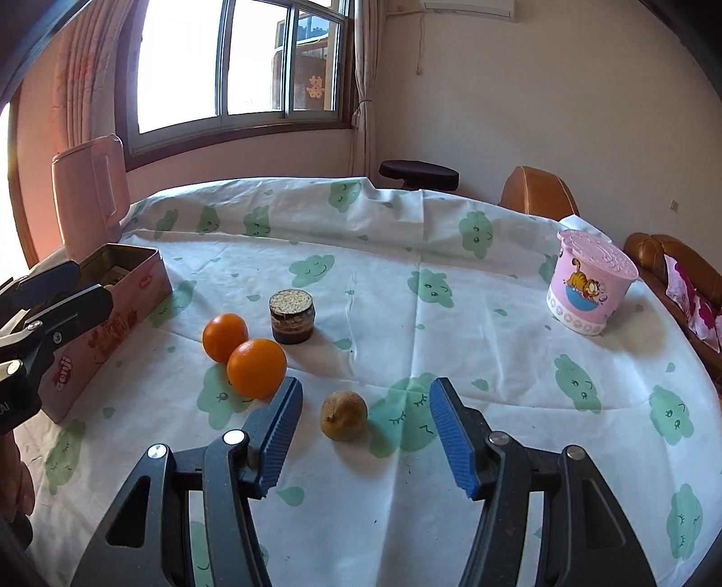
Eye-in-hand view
Measured horizontally, which is nearer the left border of the photo: the pink lidded cup at pixel (589, 289) or the small brown fruit at pixel (344, 414)?
The small brown fruit.
Once the image is turned upside down by a half-turn rotation, is the pink lidded cup at pixel (589, 289) on the right or left of the small brown fruit at pixel (344, 414)?
Left.
Counting pixel rows from the top of the image, which of the small brown fruit at pixel (344, 414) or the small dark jar at pixel (292, 316) has the lower row index?
The small dark jar.
